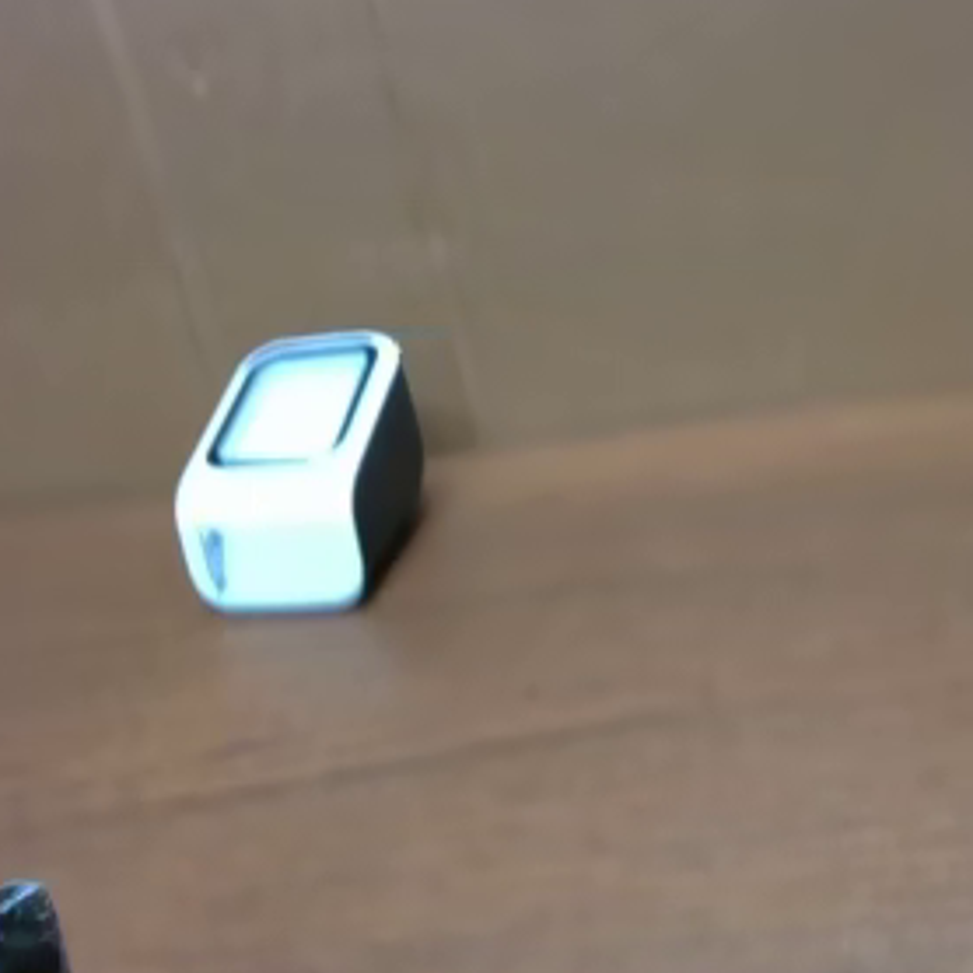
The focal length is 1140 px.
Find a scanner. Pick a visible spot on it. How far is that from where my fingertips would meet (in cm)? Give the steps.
Where the fingertips would meet: at (606, 947), depth ≈ 9.5 cm
Scanner: at (302, 477), depth ≈ 49.8 cm
Ahead = object depth - fingertip depth = 49.8 - 9.5 = 40.3 cm
Right of the fingertips ≈ -13.4 cm
Down from the fingertips ≈ -5.8 cm
Straight-line distance = √(ahead² + right² + down²) = √(40.3² + (-13.4)² + (-5.8)²) = 42.9 cm
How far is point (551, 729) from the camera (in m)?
0.409
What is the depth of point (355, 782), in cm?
40.2
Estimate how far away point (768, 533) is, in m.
0.507
